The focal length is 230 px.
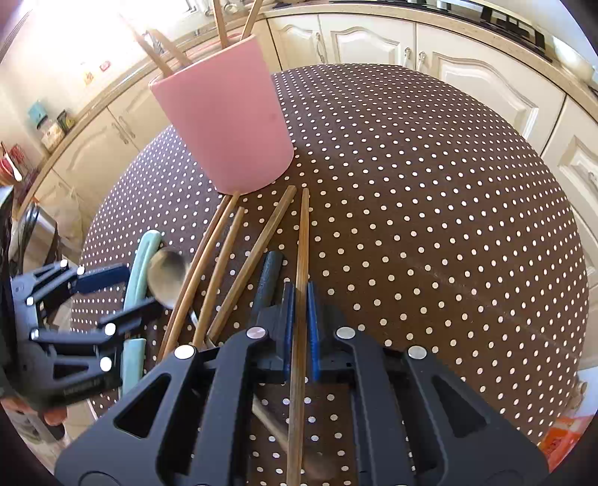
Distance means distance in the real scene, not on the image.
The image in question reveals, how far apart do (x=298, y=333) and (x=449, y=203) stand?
13.1 cm

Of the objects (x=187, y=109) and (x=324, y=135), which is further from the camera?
(x=324, y=135)

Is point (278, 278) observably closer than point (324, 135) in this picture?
Yes

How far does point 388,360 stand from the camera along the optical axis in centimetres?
7.1

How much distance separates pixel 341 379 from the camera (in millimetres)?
67

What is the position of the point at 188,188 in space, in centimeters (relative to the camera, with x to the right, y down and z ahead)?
(-10.7, -4.0, 20.0)

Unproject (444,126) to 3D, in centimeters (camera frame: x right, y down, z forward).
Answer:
(14.2, -10.2, 17.8)

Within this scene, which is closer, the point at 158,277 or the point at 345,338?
the point at 345,338

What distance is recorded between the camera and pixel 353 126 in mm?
197

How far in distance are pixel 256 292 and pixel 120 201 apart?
237mm

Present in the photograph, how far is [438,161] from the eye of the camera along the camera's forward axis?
0.158 m

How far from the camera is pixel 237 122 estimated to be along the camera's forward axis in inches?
5.08

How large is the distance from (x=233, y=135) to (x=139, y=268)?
0.125 m

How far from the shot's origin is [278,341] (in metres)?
0.077

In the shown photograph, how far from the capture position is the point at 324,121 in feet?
0.688

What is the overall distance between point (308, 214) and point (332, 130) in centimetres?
9.8

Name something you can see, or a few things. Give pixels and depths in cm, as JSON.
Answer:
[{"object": "cup", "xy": [228, 130], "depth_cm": 13.1}, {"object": "knife", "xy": [140, 269], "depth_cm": 14.9}]

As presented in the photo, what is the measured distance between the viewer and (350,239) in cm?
14.0
